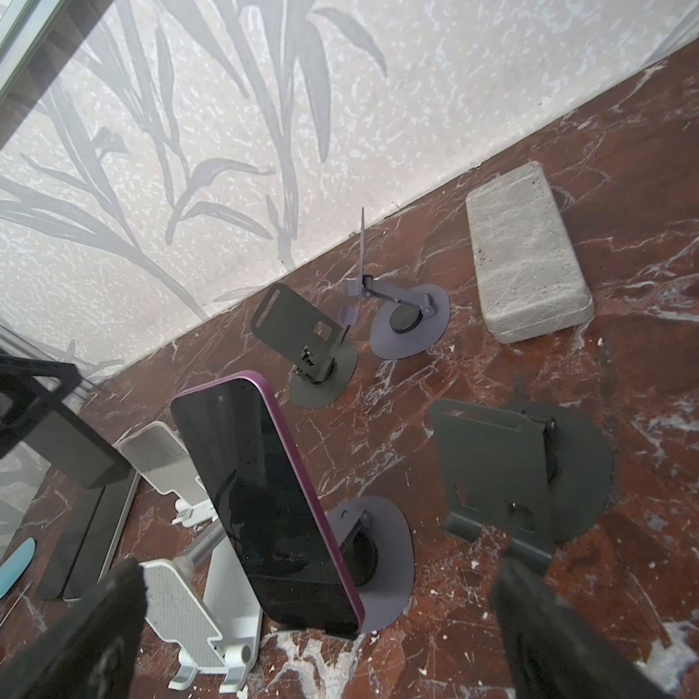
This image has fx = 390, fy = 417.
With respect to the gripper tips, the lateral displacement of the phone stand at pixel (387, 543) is 4.8 centimeters to the right.
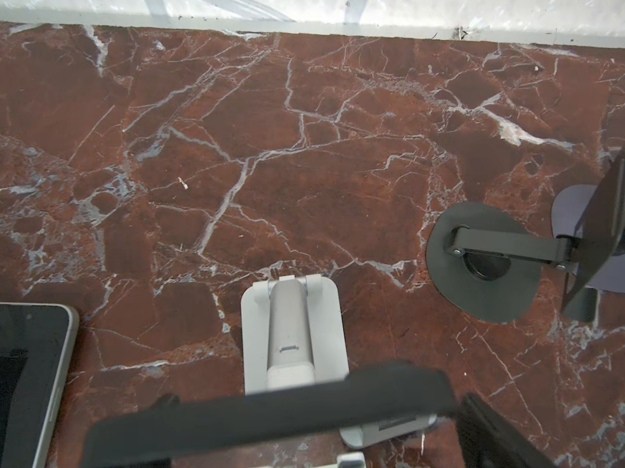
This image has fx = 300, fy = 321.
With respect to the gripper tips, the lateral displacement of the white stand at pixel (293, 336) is 1.3 centimeters to the left.
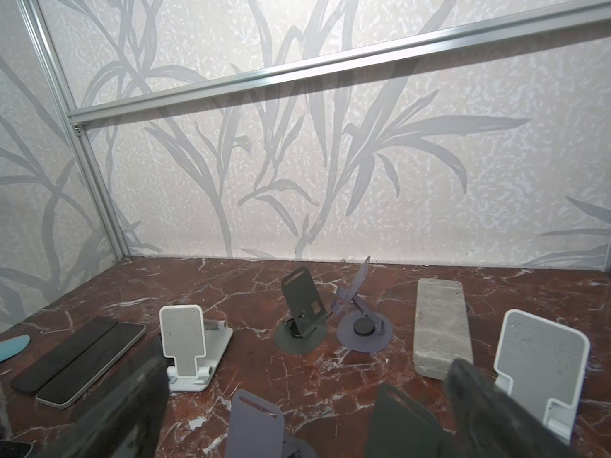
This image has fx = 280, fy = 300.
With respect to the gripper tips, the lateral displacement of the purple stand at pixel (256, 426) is 4.3 centimeters to the left.
